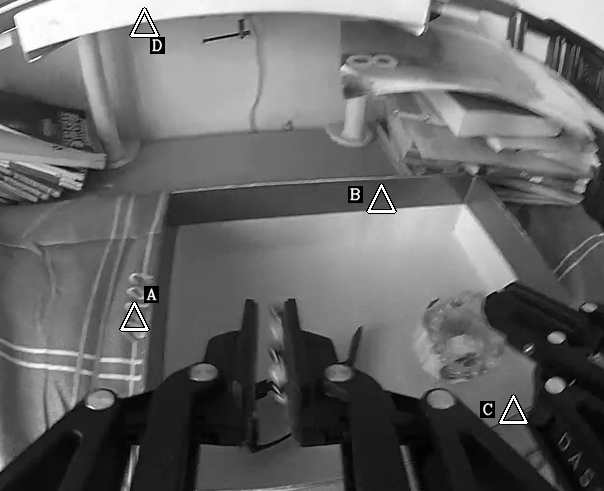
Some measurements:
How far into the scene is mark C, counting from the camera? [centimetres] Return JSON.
{"result_cm": 18.9}
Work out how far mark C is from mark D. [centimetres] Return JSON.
{"result_cm": 34.3}
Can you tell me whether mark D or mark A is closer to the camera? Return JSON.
{"result": "mark D"}
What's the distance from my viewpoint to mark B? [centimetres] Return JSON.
{"result_cm": 27.0}
